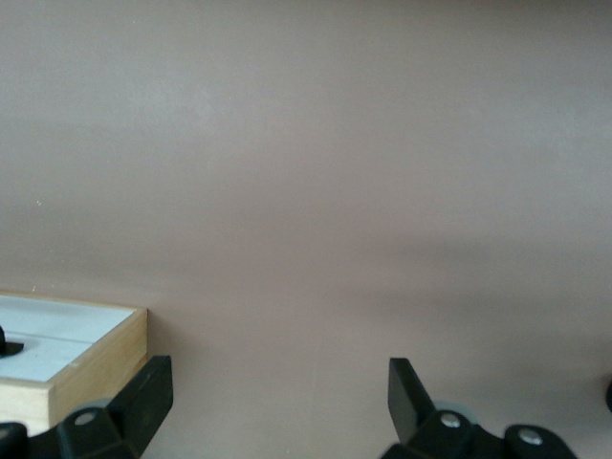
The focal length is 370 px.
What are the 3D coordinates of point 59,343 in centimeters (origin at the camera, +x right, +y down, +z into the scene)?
(-29.8, 13.5, 43.8)

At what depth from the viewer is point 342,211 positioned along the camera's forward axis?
0.515 metres

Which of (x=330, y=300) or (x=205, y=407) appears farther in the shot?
(x=205, y=407)

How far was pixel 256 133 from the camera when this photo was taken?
1.638ft

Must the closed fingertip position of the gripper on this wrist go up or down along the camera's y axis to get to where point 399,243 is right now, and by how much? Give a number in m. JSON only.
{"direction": "up", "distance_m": 0.042}

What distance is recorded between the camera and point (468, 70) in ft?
1.550

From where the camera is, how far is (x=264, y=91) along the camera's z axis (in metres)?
0.488

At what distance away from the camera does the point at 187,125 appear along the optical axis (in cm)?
50.1

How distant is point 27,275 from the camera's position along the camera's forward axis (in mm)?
556

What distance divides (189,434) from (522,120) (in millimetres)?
683

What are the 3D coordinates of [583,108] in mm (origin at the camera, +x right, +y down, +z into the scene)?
(357, -159, 475)

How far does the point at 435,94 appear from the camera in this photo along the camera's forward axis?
0.480 metres

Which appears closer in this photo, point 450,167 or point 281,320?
point 450,167

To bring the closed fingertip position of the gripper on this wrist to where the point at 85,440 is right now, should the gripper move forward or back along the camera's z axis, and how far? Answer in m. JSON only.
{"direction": "back", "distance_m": 0.067}

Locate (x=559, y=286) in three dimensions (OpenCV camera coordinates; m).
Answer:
(0.358, 0.079, 0.522)

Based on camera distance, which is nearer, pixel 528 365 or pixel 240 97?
pixel 240 97

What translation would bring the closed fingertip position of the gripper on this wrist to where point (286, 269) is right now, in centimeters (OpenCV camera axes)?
(-2.1, -0.5, 37.1)

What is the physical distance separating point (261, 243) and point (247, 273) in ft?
0.167

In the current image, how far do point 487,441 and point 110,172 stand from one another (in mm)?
550

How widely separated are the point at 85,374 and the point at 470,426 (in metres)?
0.445

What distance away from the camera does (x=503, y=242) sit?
51.4cm

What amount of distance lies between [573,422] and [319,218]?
0.500 meters

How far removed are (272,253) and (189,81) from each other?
0.258 m

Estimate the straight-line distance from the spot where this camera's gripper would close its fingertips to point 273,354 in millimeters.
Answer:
421

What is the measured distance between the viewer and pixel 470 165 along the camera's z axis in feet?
1.626
